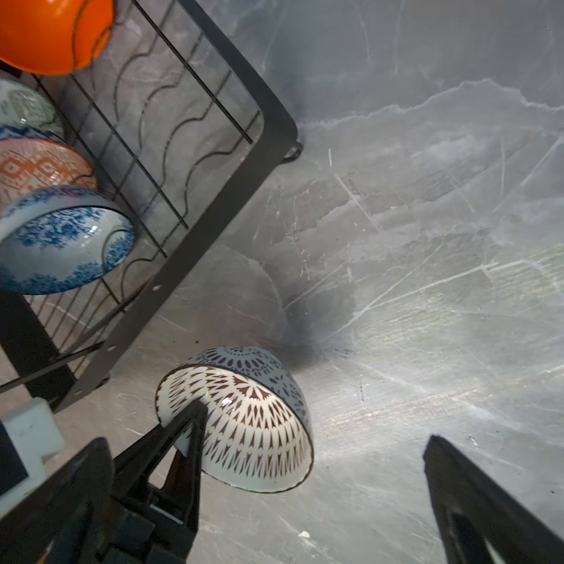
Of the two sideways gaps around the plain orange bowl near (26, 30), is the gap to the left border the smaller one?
yes
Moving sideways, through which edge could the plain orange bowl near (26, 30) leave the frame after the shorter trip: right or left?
left
